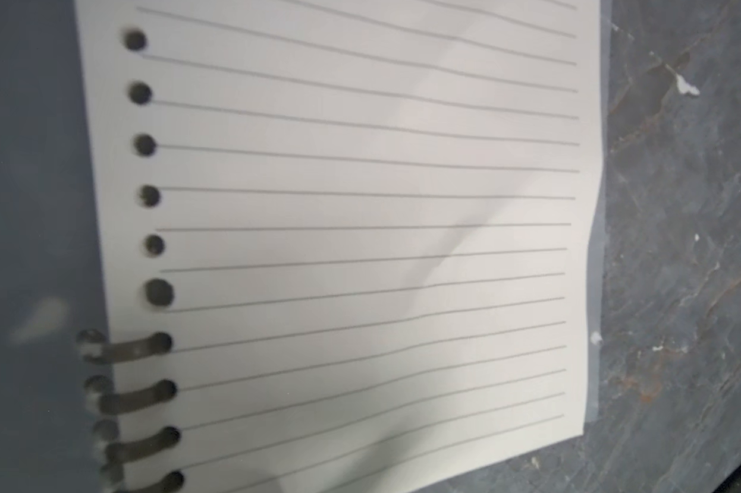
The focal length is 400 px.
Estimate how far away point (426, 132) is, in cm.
11.5
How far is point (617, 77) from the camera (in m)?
0.146
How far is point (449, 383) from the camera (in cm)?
12.9
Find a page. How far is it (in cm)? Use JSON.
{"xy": [345, 106], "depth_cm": 10.4}
